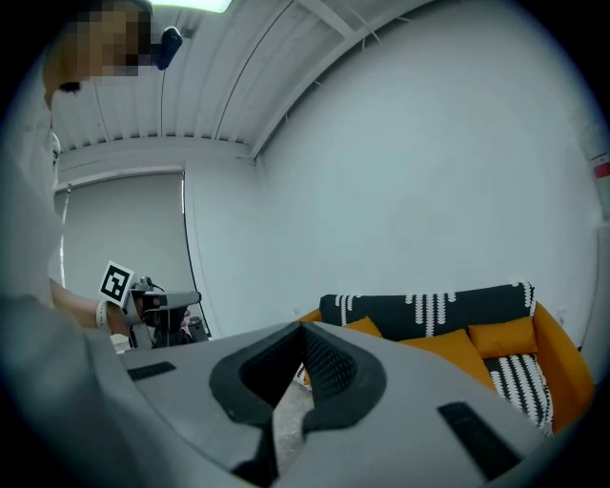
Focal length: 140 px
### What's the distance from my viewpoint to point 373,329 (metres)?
Around 0.819 metres.

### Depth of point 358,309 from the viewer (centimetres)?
Around 101.8 centimetres.

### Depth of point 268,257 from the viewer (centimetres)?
Around 178.8 centimetres.

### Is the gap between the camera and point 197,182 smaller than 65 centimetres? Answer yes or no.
No.

